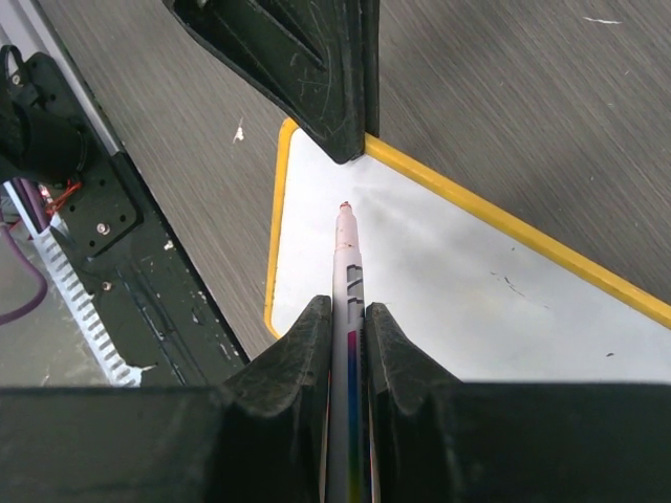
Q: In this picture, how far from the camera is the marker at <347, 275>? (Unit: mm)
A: 145 millimeters or so.
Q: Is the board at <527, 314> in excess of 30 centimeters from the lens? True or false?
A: false
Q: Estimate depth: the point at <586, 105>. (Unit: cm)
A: Its depth is about 31.9 centimeters.
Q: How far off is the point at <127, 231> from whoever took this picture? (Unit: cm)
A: 42.0 centimeters from the camera.
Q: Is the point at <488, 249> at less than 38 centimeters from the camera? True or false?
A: true
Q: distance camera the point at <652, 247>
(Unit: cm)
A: I'd estimate 30.5 centimeters.
